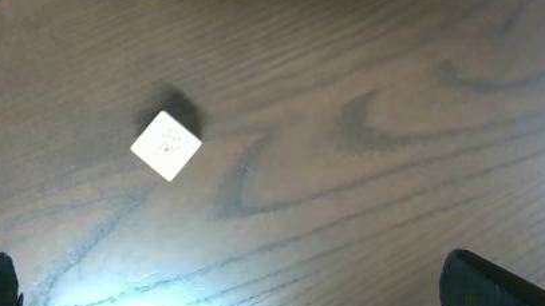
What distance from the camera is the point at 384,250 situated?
0.307 metres

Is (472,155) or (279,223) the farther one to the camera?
(472,155)

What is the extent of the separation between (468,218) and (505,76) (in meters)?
0.102

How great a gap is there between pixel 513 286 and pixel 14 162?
0.274m

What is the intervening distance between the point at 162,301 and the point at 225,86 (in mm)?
147

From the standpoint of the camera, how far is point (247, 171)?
288 mm

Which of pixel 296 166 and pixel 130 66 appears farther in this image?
pixel 296 166

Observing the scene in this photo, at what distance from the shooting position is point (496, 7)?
313 millimetres

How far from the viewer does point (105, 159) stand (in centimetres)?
27.1

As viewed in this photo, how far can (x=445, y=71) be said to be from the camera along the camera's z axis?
1.012ft

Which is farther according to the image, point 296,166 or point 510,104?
point 510,104

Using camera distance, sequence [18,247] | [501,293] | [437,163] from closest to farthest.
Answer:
1. [501,293]
2. [18,247]
3. [437,163]

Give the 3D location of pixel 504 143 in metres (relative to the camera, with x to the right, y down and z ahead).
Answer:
(0.159, -0.007, 0.319)

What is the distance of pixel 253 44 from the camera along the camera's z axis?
0.932 feet

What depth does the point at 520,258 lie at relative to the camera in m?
0.325

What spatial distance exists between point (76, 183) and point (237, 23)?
0.148m

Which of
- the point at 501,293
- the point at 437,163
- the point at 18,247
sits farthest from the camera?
the point at 437,163

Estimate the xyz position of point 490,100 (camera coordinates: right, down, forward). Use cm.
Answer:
(14.9, -3.7, 31.6)

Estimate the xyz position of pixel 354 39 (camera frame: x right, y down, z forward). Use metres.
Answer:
(0.054, -0.077, 0.296)

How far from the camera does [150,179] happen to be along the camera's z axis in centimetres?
27.7

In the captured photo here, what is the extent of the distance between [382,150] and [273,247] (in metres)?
0.098

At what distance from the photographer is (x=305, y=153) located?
0.965 feet

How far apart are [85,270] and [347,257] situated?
6.80 inches
